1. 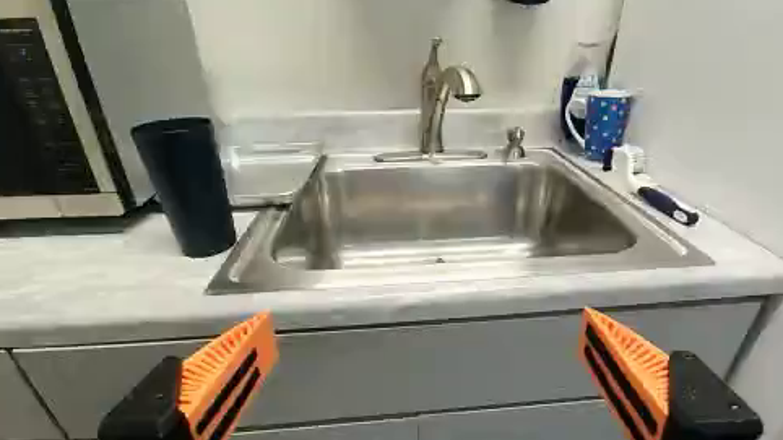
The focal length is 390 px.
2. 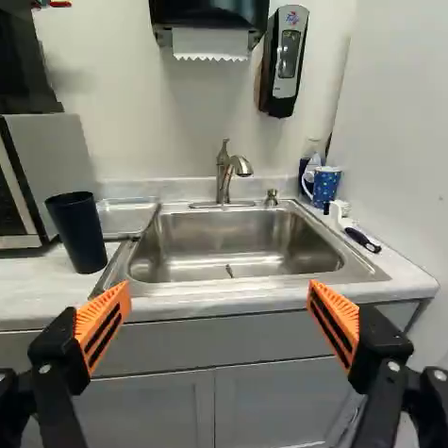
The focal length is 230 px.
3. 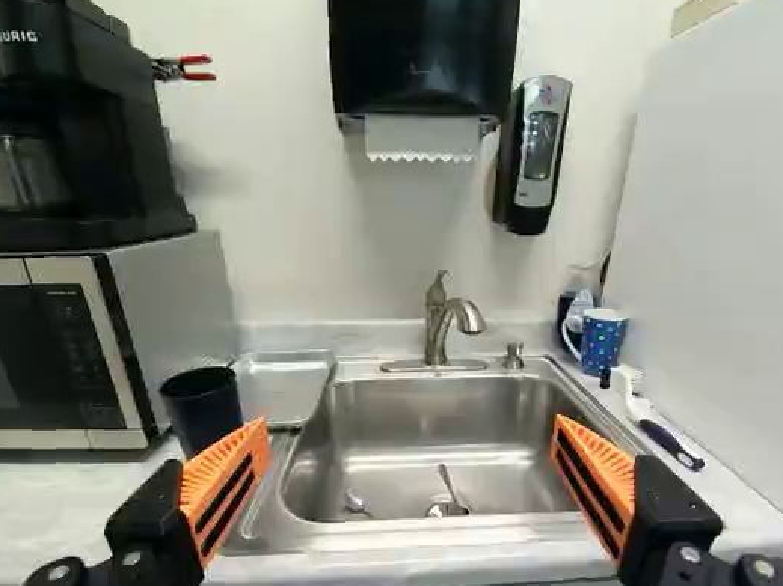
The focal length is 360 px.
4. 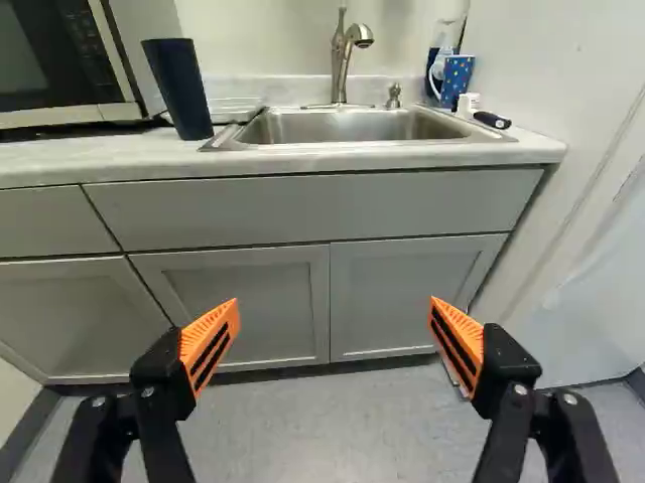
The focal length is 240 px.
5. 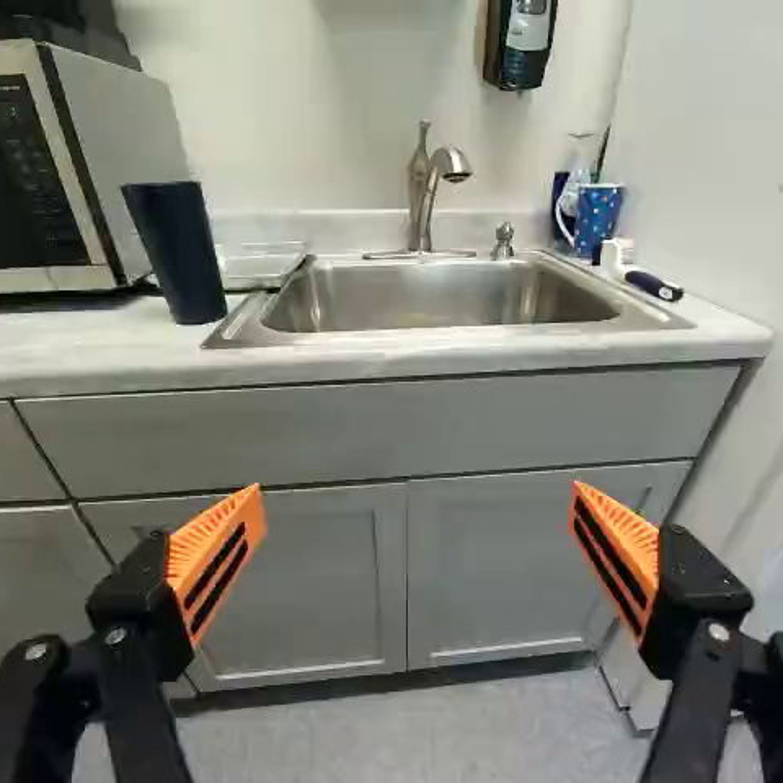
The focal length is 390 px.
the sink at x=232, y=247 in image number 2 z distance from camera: 90.3 cm
